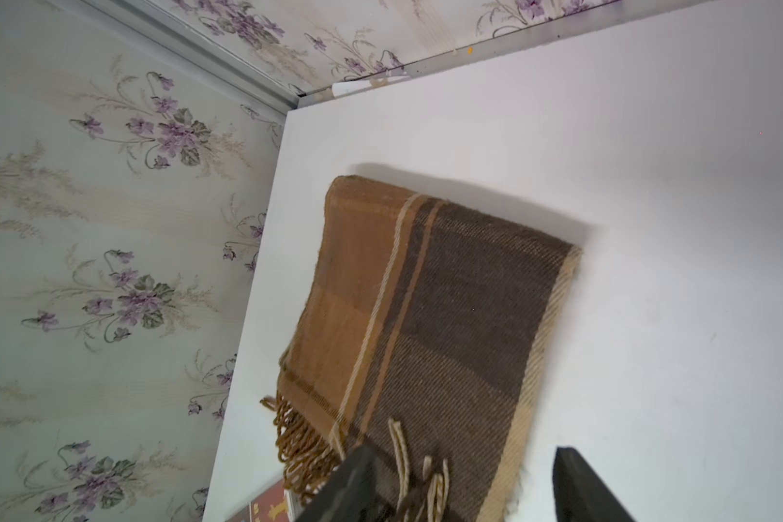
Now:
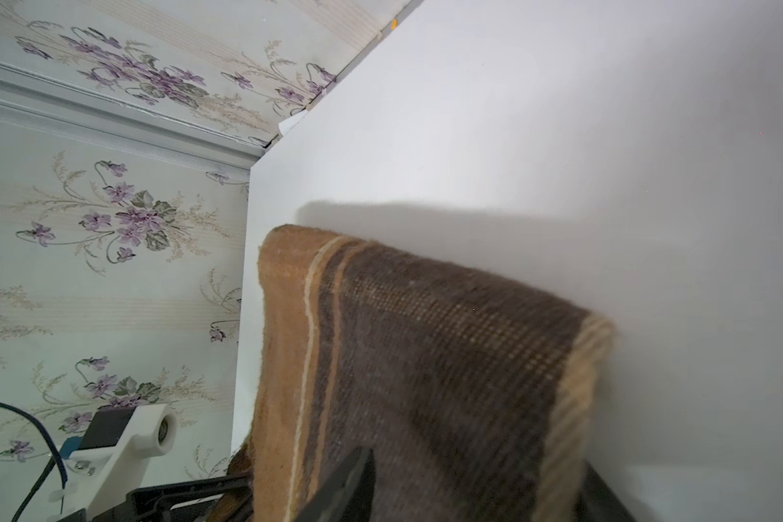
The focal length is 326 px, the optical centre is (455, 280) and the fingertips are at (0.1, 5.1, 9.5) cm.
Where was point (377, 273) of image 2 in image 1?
[463, 217]
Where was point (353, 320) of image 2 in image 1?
[443, 240]
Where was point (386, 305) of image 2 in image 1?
[472, 233]
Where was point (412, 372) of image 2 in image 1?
[486, 265]
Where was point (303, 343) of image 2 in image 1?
[386, 255]
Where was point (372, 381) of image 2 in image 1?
[455, 272]
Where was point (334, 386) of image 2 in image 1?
[418, 279]
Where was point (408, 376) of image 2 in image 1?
[484, 267]
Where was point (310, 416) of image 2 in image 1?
[392, 298]
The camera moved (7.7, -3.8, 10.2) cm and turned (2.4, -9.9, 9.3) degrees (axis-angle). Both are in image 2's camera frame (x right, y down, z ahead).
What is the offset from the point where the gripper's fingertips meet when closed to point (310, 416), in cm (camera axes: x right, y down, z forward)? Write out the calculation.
Match in image 1: (392, 298)
Lens distortion: small
Corrected for the turn = (392, 298) rotated by (-2.4, 9.9, -9.3) degrees = (454, 317)
Parallax in x = 454 - 310 = 144 px
Pixels from centre = 454 - 455 = -1 px
Depth = (focal length * move right - pixels from centre * move ahead) / parallax = (326 * 7.7 - (-1) * 10.2) / 144 = (2510.2 - (-10.2)) / 144 = 2520.4 / 144 = 17.5 cm
Right of the camera: about -7.8 cm
Down from the camera: about 6.8 cm
Offset = (right, down, depth) - fingertips = (-7.8, 6.8, 17.5) - (0.1, 5.1, 9.5) = (-7.9, 1.7, 8.0) cm
Between the fingers? no
